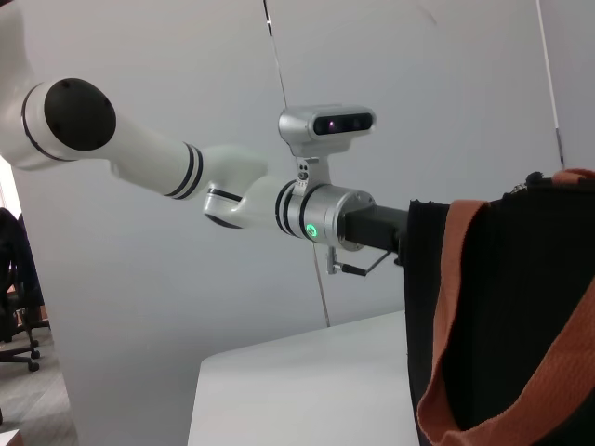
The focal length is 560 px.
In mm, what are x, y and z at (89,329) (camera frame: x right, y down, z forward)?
(-310, 153, 823)

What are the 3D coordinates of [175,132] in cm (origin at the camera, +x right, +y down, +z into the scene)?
(-18.6, -13.4, 81.9)

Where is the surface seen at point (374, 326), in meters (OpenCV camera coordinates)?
(0.101, 0.146, 0.805)

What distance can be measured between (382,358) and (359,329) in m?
0.13

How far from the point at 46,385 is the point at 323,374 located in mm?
2835

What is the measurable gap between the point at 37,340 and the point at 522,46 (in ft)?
13.19

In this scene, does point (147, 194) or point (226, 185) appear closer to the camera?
point (226, 185)

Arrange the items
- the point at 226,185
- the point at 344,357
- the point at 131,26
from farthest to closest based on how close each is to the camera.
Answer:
the point at 131,26, the point at 344,357, the point at 226,185

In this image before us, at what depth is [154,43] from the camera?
807mm

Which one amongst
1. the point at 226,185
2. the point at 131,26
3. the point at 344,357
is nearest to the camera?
the point at 226,185

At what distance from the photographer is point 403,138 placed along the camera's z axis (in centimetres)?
85.3

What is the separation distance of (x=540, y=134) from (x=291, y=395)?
56.1cm

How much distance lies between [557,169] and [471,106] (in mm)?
169

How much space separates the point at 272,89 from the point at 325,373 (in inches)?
16.39

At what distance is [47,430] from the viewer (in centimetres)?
241.4

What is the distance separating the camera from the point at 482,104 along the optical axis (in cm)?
86.0

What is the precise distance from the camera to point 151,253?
82.4 centimetres

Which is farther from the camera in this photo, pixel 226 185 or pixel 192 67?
pixel 192 67

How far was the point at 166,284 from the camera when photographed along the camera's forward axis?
0.83m

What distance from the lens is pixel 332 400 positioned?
58.6 cm

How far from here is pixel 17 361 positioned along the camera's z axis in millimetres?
3505

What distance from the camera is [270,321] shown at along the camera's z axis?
854mm

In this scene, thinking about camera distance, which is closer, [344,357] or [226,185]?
[226,185]
